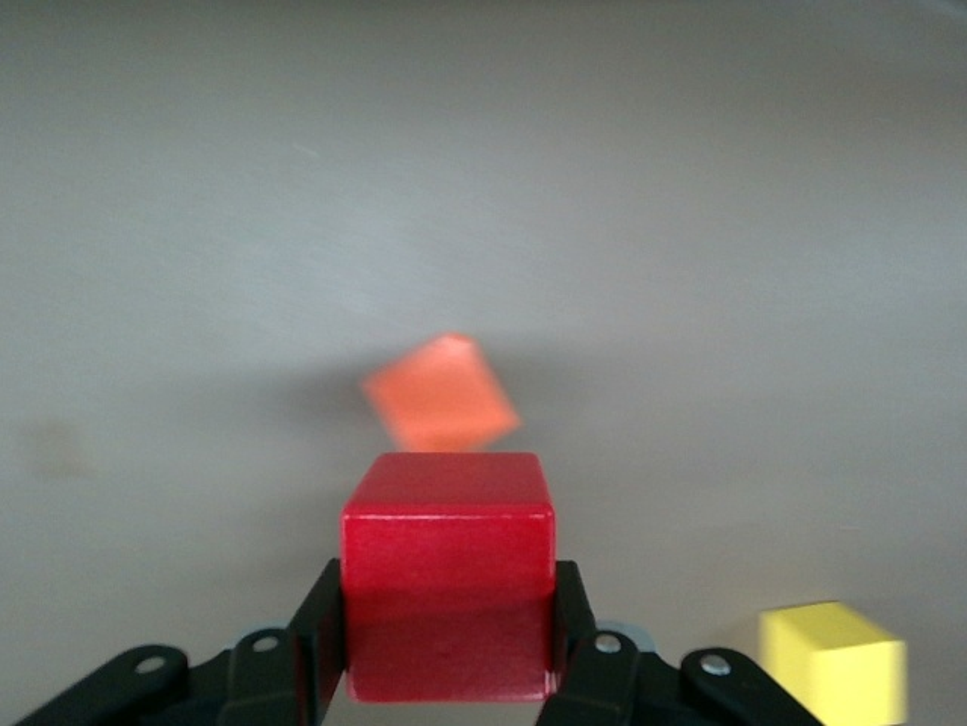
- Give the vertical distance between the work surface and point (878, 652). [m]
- It's 0.045 m up.
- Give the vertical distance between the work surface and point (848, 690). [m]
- Its height is 0.043 m.
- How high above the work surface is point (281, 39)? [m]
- It's 0.000 m up.
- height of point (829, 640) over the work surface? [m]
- It's 0.034 m up.
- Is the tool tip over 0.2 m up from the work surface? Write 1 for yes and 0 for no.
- 0
